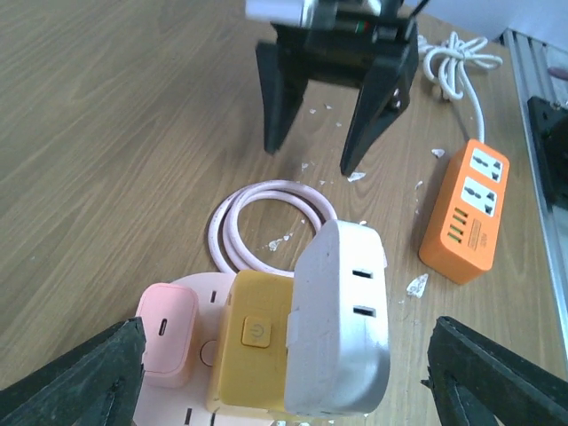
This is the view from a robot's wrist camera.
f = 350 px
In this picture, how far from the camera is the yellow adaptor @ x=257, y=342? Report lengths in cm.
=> 15.0 centimetres
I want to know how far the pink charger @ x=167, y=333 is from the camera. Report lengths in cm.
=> 16.0 centimetres
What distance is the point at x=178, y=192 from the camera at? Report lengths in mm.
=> 285 millimetres
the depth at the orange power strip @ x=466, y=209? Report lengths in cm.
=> 30.9 centimetres
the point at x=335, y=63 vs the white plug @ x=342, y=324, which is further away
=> the point at x=335, y=63
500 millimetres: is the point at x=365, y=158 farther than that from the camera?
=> no
